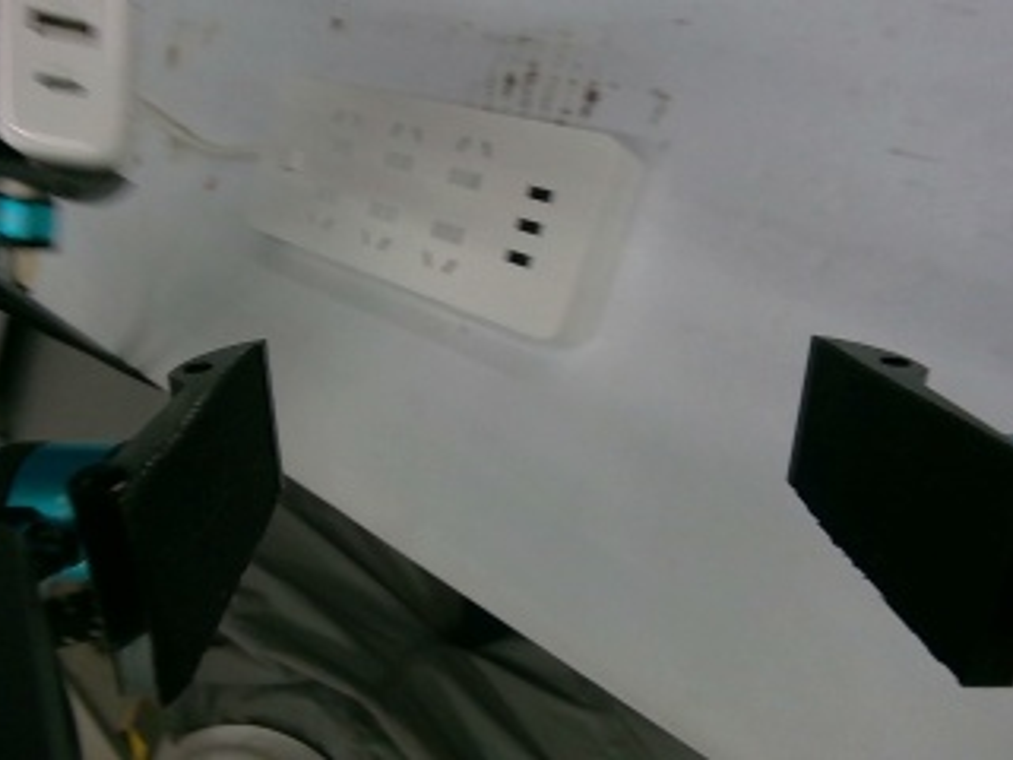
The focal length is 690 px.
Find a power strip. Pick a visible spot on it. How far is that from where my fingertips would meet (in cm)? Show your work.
Where the fingertips would meet: at (521, 419), depth ≈ 11.2 cm
Power strip: at (466, 201), depth ≈ 31.1 cm
Forward = object depth - fingertip depth = 31.1 - 11.2 = 19.9 cm
Right of the fingertips ≈ -0.9 cm
Down from the fingertips ≈ -8.7 cm
Straight-line distance = √(forward² + right² + down²) = √(19.9² + (-0.9)² + (-8.7)²) = 21.7 cm
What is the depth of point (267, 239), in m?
0.428
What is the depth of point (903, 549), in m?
0.085
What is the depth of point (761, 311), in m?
0.266
